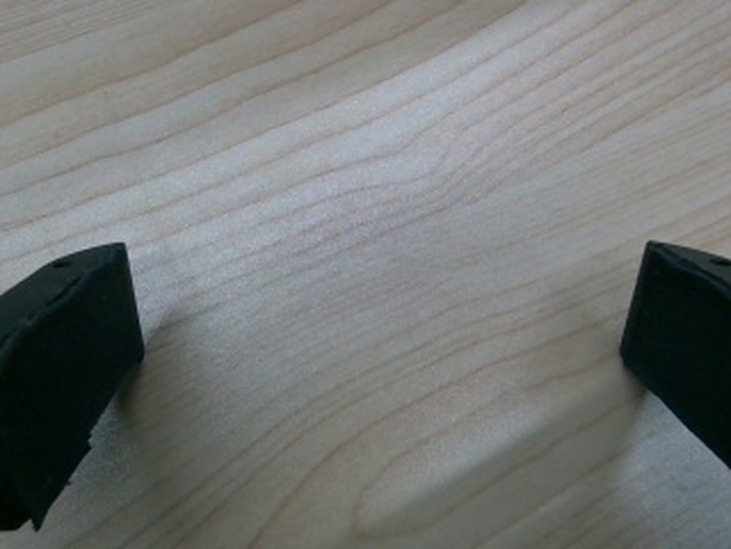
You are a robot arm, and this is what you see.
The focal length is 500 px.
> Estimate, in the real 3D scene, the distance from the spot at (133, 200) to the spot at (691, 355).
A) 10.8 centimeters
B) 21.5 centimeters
A) 10.8 centimeters
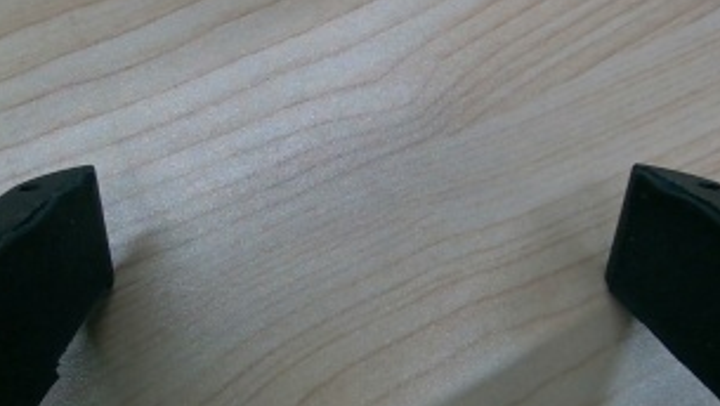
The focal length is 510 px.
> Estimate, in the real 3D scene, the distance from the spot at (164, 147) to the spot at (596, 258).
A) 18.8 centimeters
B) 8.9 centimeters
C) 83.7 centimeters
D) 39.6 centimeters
B) 8.9 centimeters
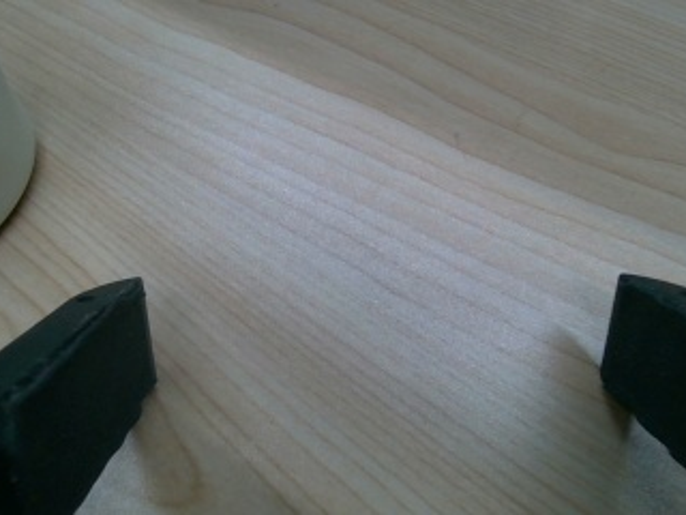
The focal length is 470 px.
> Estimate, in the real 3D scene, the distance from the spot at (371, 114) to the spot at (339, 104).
1.0 centimeters.
